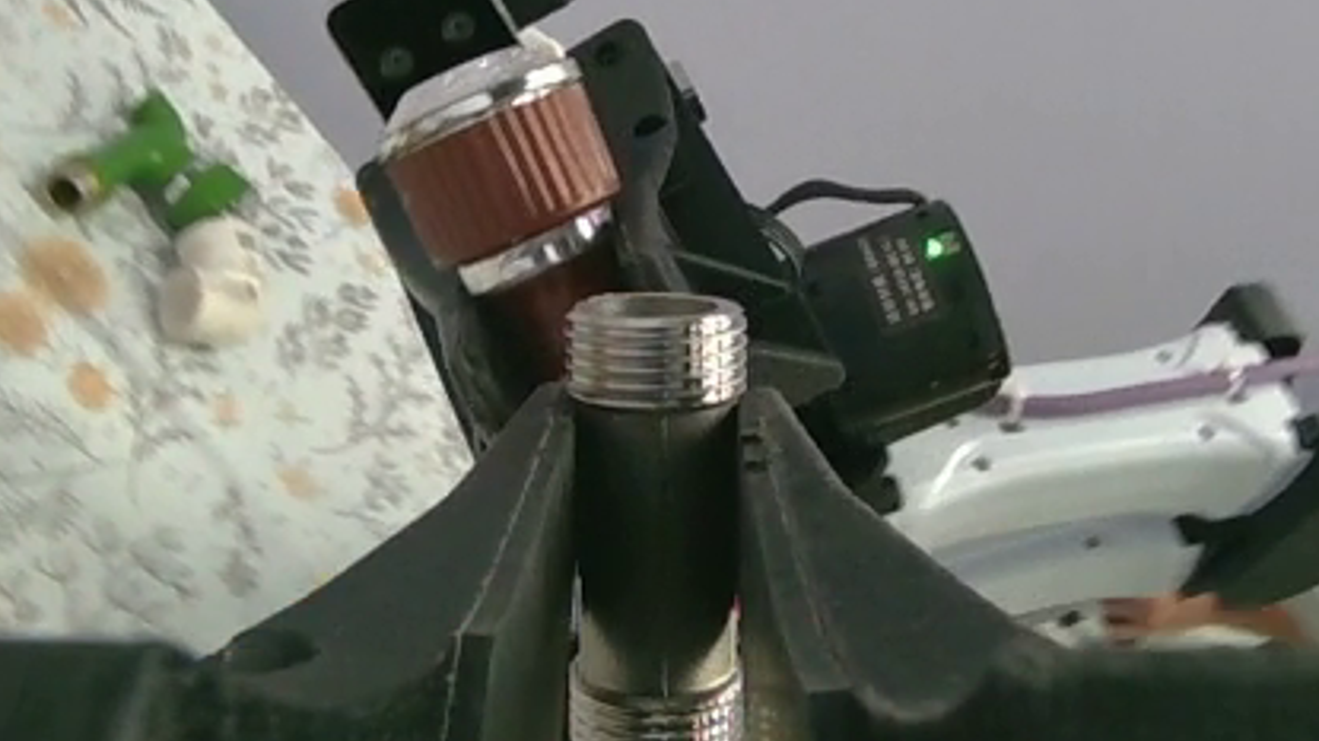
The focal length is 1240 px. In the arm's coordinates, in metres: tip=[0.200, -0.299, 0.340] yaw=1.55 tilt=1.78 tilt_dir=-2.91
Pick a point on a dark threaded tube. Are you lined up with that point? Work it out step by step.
Dark threaded tube: pixel (656, 529)
Where the gripper would land if lowered straight down: below the picture
Gap right in the picture: about -0.005 m
Gap up in the picture: about -0.028 m (as if seen from straight overhead; perspective puts the point's pixel above the landing spot)
Picture right, in the arm's axes = (cos(yaw), sin(yaw)) = (cos(1.55), sin(1.55)) = (0.021, 1.000)
Picture up, in the arm's axes = (-sin(yaw), cos(yaw)) = (-1.000, 0.021)
Move = gap right * picture right + gap up * picture up = -0.005 * (0.021, 1.000) + (-0.028) * (-1.000, 0.021) = (0.028, -0.006) m
Goal = tip + move = (0.200, -0.299) + (0.028, -0.006) = (0.228, -0.305) m
Distance to move = sqrt(0.028^2 + (-0.006)^2) = 0.029 m
Lined up (within 0.02 m)? 0.029 >= 0.02, so no
